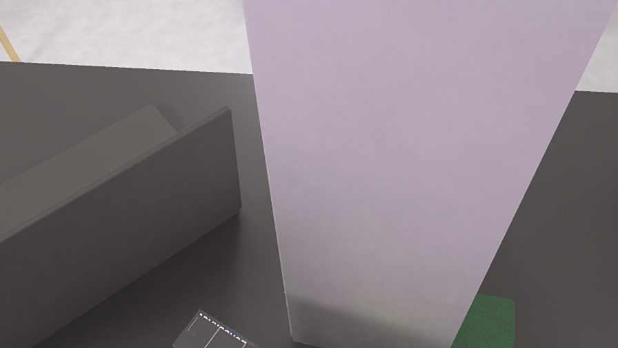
how much farther is the point at (x=3, y=333) compared to the point at (x=332, y=137)

The point at (x=3, y=333) sits 0.261 m further back.

Estimate the real-world distance between the point at (x=332, y=137) and the point at (x=436, y=53).

~0.096 m

I need the actual distance from the point at (x=3, y=333) to the point at (x=176, y=241), not the on-screen one.

Estimated: 0.211 m.

I need to know which of the point at (x=141, y=130) and the point at (x=205, y=206) is farther from the camera.

The farther one is the point at (x=141, y=130).

Compute the depth of the point at (x=176, y=241) in camera coordinates.

About 0.735 m from the camera.

How far is the point at (x=436, y=53) from where the picture was taken?

0.293 m.

